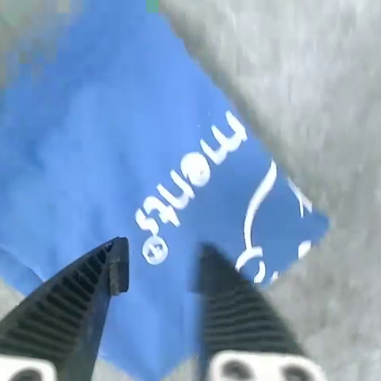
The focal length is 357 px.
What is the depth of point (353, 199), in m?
0.21
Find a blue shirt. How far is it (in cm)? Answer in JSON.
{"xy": [91, 135], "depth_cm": 18.5}
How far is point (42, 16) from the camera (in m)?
0.17
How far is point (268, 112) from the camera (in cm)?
19.3
